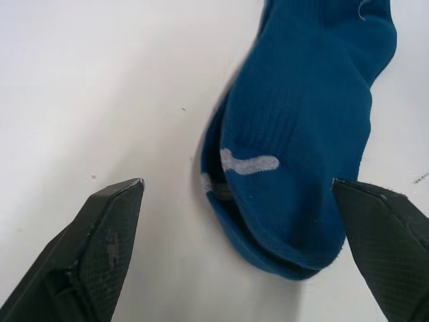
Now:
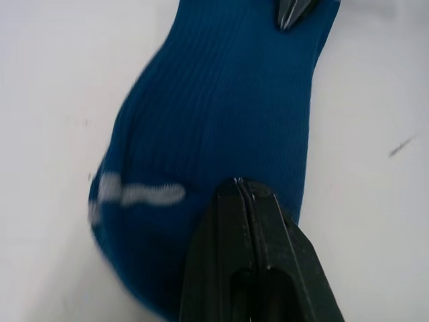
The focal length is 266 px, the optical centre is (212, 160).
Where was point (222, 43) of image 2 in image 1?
[311, 57]
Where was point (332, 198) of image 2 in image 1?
hidden
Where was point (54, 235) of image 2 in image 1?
[169, 196]
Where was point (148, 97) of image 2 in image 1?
[256, 94]
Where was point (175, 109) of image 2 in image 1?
[276, 109]
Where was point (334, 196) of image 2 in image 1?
hidden
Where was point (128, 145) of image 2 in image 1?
[240, 134]
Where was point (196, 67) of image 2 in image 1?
[291, 75]
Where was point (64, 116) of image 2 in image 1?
[164, 89]
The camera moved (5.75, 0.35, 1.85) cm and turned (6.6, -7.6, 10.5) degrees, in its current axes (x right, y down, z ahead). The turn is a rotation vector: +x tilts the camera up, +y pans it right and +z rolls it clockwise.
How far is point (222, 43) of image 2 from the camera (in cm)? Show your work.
Same point in image 1: (311, 57)
Lens distortion: small
With the camera's turn undone = (311, 57) rotated by (-6.6, 7.6, -10.5) degrees = (330, 67)
Parallax in x = 330 − 222 = 108 px
Pixels from centre = 330 − 212 = 118 px
Depth = (focal length × move right − pixels from centre × move ahead) / parallax = (266 × 5.75 − 118 × 1.85) / 108 = (1529.5 − 218.3) / 108 = 1311.2 / 108 = 12.1 cm
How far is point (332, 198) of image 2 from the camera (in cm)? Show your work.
Same point in image 1: hidden, so can't triangulate
Depth by eye ≈ 10.3 cm
